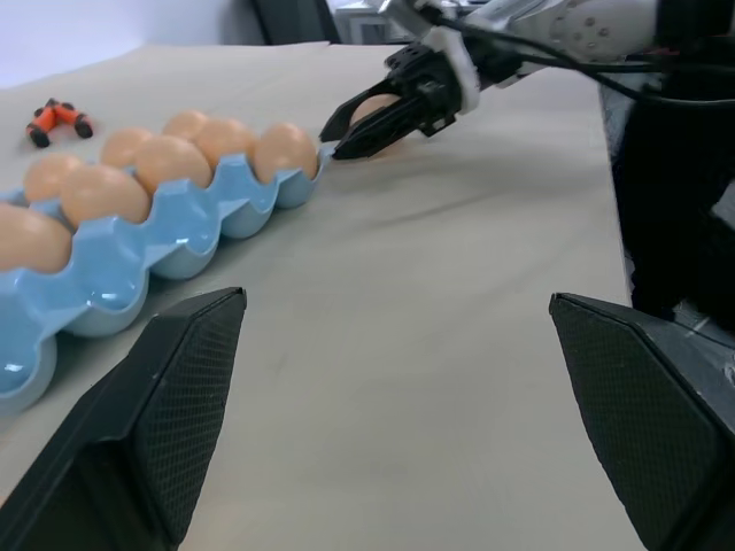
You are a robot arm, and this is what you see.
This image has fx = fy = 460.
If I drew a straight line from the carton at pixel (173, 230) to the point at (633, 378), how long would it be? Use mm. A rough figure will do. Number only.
204
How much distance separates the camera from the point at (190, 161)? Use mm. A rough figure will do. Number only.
245
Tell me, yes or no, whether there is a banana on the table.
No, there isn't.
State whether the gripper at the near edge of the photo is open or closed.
The gripper is open.
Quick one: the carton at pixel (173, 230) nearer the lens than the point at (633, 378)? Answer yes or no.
no
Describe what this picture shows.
Between the dark jaws of a gripper, a pale tabletop holds a light blue egg tray with brown eggs, a small orange and black object, and another robot arm whose gripper is around an egg.
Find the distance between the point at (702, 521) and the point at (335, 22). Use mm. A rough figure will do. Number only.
1270
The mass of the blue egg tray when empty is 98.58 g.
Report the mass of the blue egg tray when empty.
The empty blue egg tray has a mass of 98.58 g.
